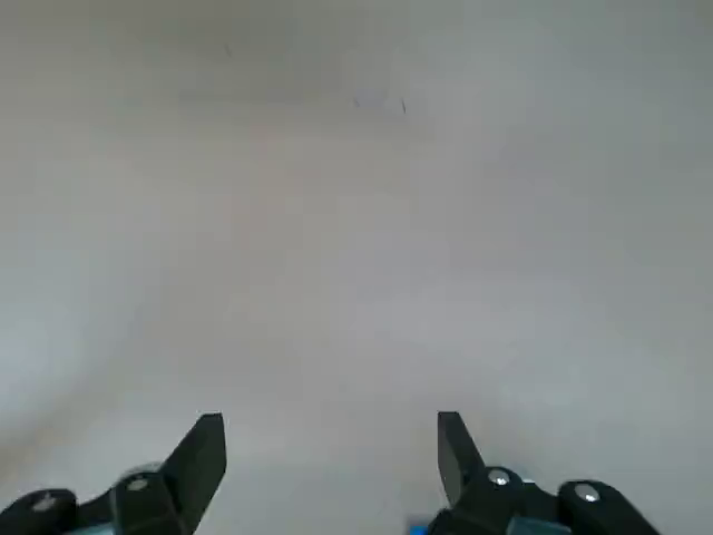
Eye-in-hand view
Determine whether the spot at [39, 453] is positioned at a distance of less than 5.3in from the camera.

no

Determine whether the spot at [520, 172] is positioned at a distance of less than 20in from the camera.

yes

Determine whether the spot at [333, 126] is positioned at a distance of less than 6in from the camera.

no

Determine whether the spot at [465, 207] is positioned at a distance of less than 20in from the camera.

yes

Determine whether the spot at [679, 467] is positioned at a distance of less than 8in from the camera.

no

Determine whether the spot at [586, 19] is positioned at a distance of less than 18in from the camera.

yes

